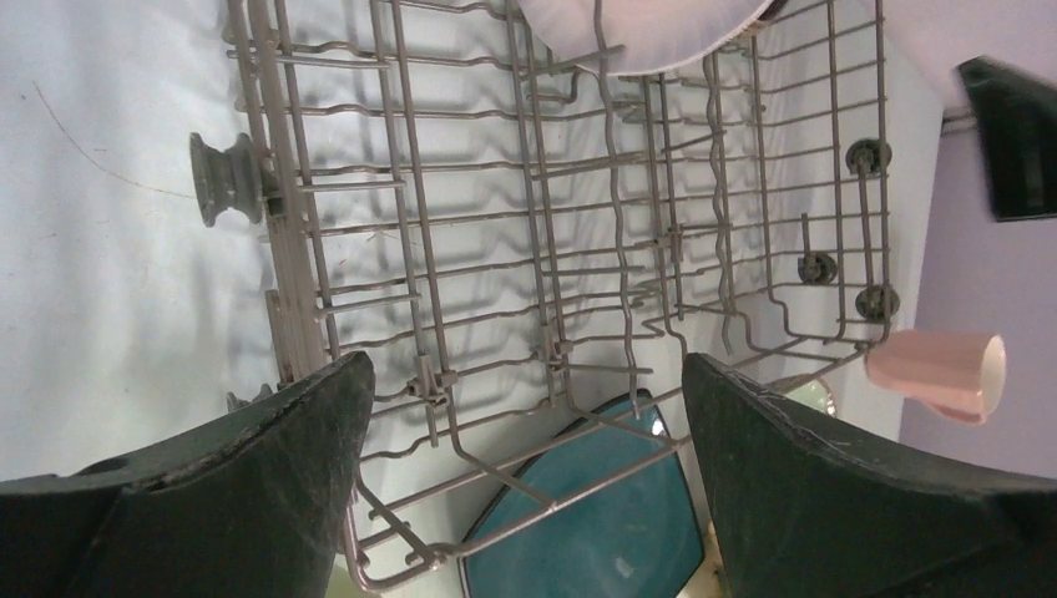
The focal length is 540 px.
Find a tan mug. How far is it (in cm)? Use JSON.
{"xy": [937, 366], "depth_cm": 56.2}
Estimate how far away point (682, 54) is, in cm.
26.5
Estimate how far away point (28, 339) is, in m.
0.205
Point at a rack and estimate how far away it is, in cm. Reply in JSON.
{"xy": [549, 223], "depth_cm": 34.3}
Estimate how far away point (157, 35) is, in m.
0.222
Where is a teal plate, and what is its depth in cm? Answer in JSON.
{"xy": [615, 547], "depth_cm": 38.3}
